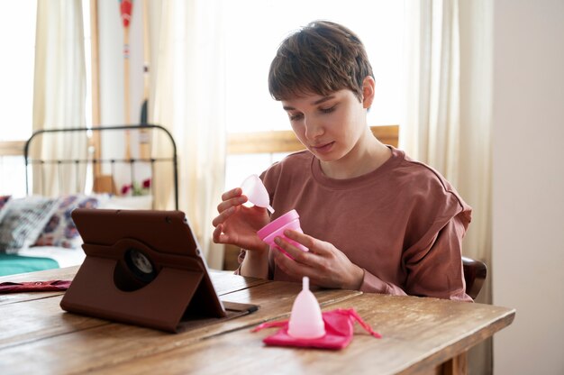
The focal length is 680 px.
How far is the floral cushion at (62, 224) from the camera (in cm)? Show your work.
Edge pixels: (32, 245), (98, 199)
True size ≈ 41.0 cm
Size in pixels = sqrt((98 - 32)^2 + (245 - 199)^2) = 80 px
Depth = focal length * true size / size in pixels = 680 * 41.0 / 80 = 348.5 cm
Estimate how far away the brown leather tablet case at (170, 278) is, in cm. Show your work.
Edge pixels: (69, 284), (256, 308)
True size ≈ 28.3 cm
Size in pixels = sqrt((256 - 69)^2 + (308 - 284)^2) = 189 px
Depth = focal length * true size / size in pixels = 680 * 28.3 / 189 = 101.8 cm
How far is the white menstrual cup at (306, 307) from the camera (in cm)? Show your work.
Edge pixels: (306, 276), (306, 339)
True size ≈ 8.1 cm
Size in pixels = 339 - 276 = 63 px
Depth = focal length * true size / size in pixels = 680 * 8.1 / 63 = 87.4 cm
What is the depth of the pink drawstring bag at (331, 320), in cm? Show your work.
Edge pixels: (264, 344), (368, 324)
True size ≈ 13.9 cm
Size in pixels = sqrt((368 - 264)^2 + (344 - 324)^2) = 106 px
Depth = focal length * true size / size in pixels = 680 * 13.9 / 106 = 89.2 cm
